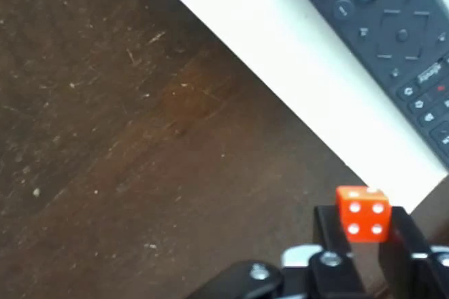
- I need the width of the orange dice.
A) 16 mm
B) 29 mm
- A) 16 mm
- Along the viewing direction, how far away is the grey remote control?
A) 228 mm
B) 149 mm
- A) 228 mm
